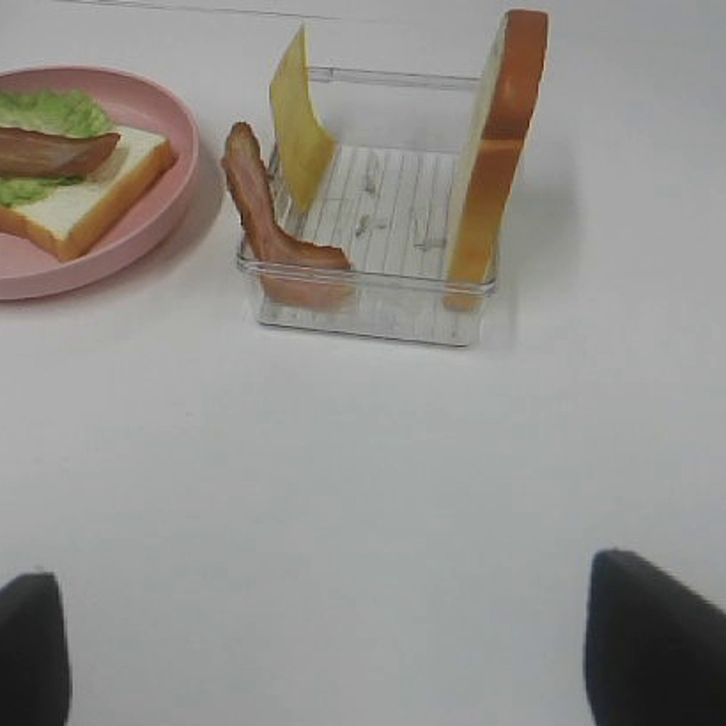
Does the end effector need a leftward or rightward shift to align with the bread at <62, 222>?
left

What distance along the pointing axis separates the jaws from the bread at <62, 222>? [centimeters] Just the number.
40.7

